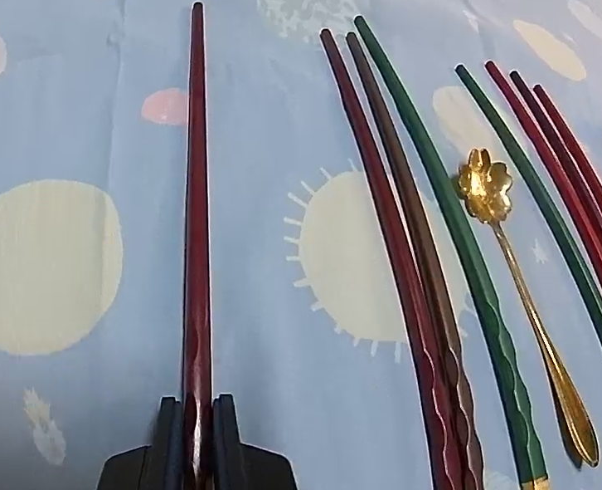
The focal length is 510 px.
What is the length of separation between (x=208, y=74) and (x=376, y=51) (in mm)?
77

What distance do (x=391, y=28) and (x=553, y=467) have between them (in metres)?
0.196

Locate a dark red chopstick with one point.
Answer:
(196, 205)

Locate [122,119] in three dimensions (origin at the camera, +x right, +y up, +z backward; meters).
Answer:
(-0.058, 0.043, -0.160)

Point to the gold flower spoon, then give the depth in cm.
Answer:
(519,280), 17.5 cm

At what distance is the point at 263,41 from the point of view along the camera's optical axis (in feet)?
0.646

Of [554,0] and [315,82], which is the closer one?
[315,82]

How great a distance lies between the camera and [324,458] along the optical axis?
0.416 ft

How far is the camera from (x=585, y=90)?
10.38 inches

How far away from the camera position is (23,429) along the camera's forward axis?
0.107 m

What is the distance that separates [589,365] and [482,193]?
3.02 inches

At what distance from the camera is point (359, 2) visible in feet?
0.760

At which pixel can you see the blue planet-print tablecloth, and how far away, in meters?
[30,89], 0.156 meters

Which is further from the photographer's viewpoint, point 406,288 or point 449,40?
point 449,40

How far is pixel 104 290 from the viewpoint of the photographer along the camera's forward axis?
0.429 feet

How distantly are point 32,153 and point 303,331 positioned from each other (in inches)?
3.96

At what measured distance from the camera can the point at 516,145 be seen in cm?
21.1

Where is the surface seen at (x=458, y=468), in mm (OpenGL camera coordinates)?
(49, -63, -135)

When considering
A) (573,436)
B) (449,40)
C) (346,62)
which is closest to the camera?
(573,436)

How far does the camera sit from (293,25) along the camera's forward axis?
0.207 meters
